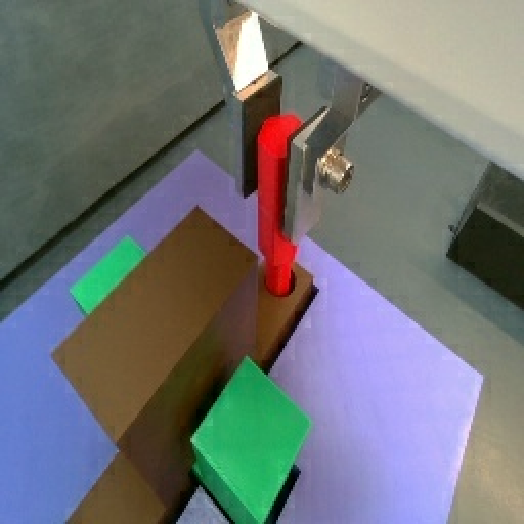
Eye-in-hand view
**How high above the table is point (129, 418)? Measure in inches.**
3.1in

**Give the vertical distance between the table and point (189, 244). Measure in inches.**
3.1in

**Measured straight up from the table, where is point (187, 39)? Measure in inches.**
0.0in

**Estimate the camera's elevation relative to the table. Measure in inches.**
6.4in

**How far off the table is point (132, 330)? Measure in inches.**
3.1in

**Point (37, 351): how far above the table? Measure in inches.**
0.0in

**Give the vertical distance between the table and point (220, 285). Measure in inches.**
3.1in

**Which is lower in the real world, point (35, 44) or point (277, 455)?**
point (35, 44)

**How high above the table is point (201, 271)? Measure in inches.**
3.1in

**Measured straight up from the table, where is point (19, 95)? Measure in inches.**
0.6in

